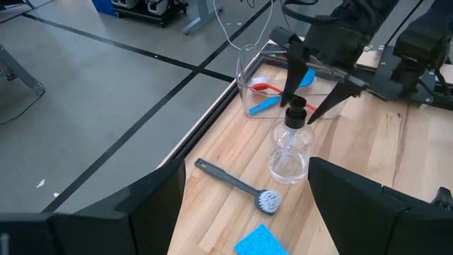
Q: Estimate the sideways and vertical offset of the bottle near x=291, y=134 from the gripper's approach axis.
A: The alignment correction needed for the bottle near x=291, y=134 in the gripper frame is 8.7 centimetres right and 7.3 centimetres down.
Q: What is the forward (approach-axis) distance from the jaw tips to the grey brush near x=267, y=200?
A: 23.0 centimetres in the pointing direction.
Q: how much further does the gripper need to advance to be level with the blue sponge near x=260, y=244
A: About 18.6 centimetres, forward only.
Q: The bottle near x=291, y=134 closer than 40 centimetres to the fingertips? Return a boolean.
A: True
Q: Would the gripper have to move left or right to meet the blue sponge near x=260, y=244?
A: From what I can see, right.
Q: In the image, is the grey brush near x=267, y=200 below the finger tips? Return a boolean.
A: True.
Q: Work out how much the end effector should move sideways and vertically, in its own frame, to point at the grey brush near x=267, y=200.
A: The gripper should go 5.7 centimetres right and 19.3 centimetres down.
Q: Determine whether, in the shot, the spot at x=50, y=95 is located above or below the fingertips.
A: In the shot, the spot at x=50, y=95 is above the fingertips.
